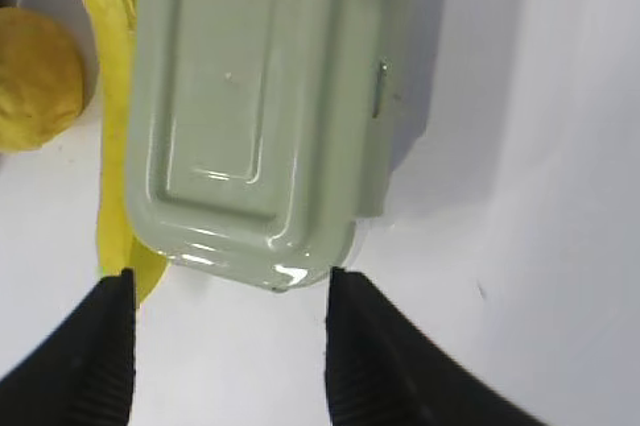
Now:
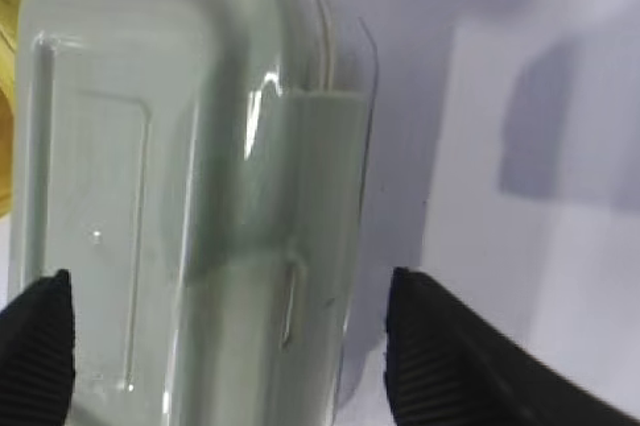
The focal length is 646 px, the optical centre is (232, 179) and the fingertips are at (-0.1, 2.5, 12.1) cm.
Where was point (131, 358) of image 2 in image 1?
[257, 154]
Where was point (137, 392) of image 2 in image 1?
[265, 171]
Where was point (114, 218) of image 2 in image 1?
[243, 61]
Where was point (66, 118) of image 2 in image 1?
out of view
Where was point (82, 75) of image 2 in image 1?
out of view
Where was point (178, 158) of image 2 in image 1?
[306, 5]
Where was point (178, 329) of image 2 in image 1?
[304, 109]
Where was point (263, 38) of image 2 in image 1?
out of view
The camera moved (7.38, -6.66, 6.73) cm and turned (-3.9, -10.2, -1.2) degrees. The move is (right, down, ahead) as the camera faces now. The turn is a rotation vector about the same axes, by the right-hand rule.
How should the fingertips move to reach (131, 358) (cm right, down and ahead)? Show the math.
In image 1: (257, 154)
Lens distortion: small
Without the rotation = (257, 154) rotated by (3.9, 10.2, 1.2) degrees = (376, 110)
Shift in y = 110 − 358 = -248 px
Pixels from centre = 110 − 179 = -69 px
Depth = (focal length × move down − pixels from centre × move ahead) / shift = (646 × (-6.66) − (-69) × 6.73) / (-248) = (-4302.36 − (-464.37)) / (-248) = -3837.99 / (-248) = 15.5 cm
Right of the camera = (x − centre x) × depth / focal length = (131 − 232) × 15.5 / 646 = -2.4 cm
Down from the camera = (y − centre y) × depth / focal length = (358 − 179) × 15.5 / 646 = 4.3 cm
Offset = (right, down, depth) − fingertips = (-2.4, 4.3, 15.5) − (-0.1, 2.5, 12.1) = (-2.3, 1.8, 3.4) cm
Between the fingers? no
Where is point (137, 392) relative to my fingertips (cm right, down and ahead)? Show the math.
In image 1: (265, 171)
Lens distortion: small
Without the rotation = (265, 171) rotated by (3.9, 10.2, 1.2) degrees = (384, 128)
Shift in y = 128 − 392 = -264 px
Pixels from centre = 128 − 179 = -51 px
Depth = (focal length × move down − pixels from centre × move ahead) / shift = (646 × (-6.66) − (-51) × 6.73) / (-264) = (-4302.36 − (-343.23)) / (-264) = -3959.13 / (-264) = 15.0 cm
Right of the camera = (x − centre x) × depth / focal length = (137 − 232) × 15.0 / 646 = -2.2 cm
Down from the camera = (y − centre y) × depth / focal length = (392 − 179) × 15.0 / 646 = 4.9 cm
Offset = (right, down, depth) − fingertips = (-2.2, 4.9, 15.0) − (-0.1, 2.5, 12.1) = (-2.1, 2.4, 2.9) cm
Between the fingers? no
